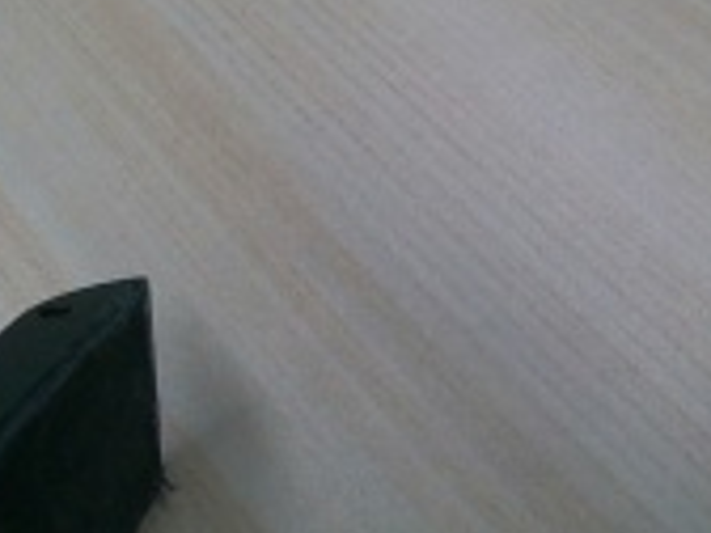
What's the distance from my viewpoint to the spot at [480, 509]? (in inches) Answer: 3.9
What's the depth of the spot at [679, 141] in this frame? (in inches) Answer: 4.8
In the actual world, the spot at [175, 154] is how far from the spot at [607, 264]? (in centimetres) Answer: 5.9
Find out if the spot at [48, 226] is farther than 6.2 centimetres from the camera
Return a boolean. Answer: True
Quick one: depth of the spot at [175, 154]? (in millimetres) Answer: 125
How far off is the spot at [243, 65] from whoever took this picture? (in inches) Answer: 5.2
